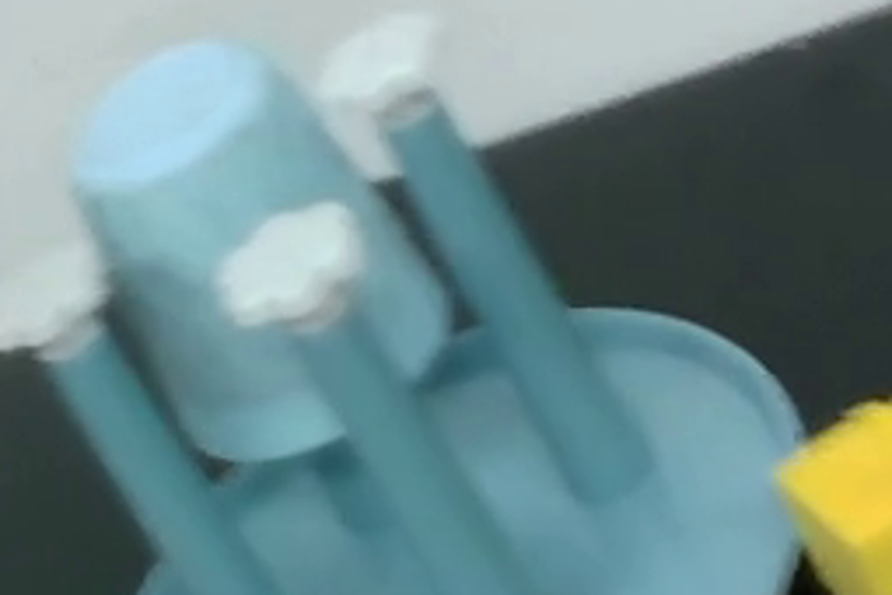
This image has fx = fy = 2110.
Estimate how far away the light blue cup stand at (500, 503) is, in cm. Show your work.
True size ≈ 14.7 cm
Opposite edges: (60, 387), (787, 579)
Size in pixels = √((787 - 60)² + (579 - 387)²) = 752 px
Distance from the camera = focal length × true size / size in pixels = 2110 × 14.7 / 752 = 41.2 cm
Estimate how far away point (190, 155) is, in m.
0.416
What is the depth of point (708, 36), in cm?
56.1
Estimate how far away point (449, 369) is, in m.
0.503
